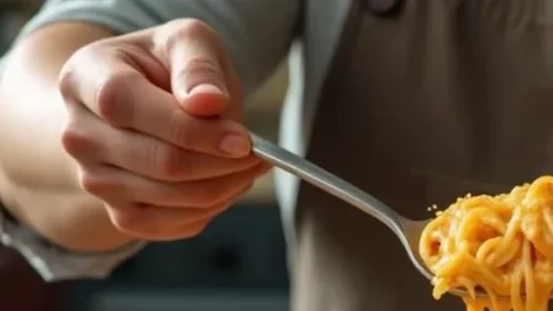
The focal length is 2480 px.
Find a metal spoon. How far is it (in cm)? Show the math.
Location: (347, 196)
Opposite edges: (251, 136), (463, 293)
Apparent size = √((463 − 251)² + (293 − 136)²) = 264 px
Physical size ≈ 12.0 cm
Depth = focal length × physical size ÷ apparent size = 2480 × 12.0 ÷ 264 = 112.7 cm
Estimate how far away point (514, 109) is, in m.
1.33
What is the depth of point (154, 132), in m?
1.09
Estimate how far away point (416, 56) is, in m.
1.33
